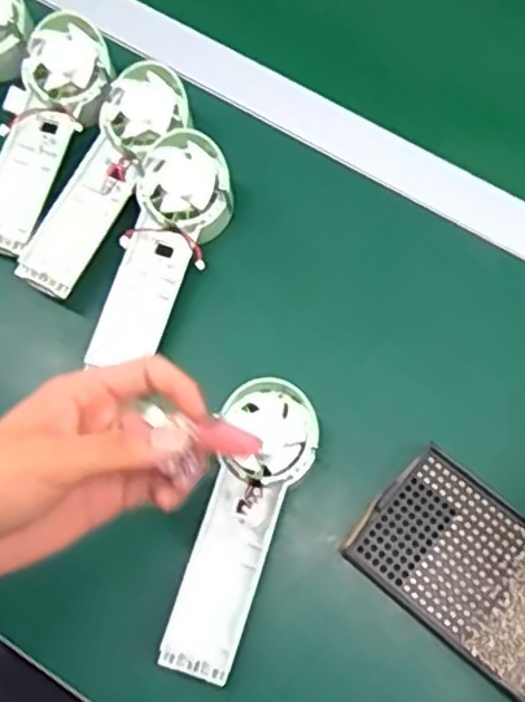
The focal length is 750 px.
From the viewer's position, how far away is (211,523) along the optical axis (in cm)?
46.5

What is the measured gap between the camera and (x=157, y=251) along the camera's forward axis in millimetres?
532

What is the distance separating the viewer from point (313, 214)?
0.53 meters

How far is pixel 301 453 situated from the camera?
0.46 meters

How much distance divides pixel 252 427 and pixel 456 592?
159 millimetres

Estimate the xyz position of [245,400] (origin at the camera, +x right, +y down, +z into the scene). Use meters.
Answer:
(-0.010, 0.031, 0.473)

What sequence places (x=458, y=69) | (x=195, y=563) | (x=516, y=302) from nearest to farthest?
(x=195, y=563), (x=516, y=302), (x=458, y=69)

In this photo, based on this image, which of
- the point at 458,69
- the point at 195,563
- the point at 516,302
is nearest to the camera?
the point at 195,563

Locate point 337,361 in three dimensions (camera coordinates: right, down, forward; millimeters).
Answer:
(54, 7, 533)

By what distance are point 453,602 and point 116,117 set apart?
40.2 centimetres

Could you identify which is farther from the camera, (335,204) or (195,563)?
(335,204)

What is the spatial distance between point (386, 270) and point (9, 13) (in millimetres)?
346

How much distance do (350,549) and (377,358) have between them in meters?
0.14

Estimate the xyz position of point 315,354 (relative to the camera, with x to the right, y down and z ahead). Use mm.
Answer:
(38, 3, 535)

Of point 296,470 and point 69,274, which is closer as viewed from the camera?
point 296,470

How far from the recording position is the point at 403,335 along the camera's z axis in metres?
0.53

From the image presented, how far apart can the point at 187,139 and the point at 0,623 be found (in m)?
0.35

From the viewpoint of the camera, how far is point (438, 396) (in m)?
0.53

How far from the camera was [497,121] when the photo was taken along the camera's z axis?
94.5cm

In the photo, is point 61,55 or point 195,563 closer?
point 195,563

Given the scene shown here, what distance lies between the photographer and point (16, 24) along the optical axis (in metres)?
0.58

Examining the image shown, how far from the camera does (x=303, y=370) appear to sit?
1.758ft

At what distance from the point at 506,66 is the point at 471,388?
552mm
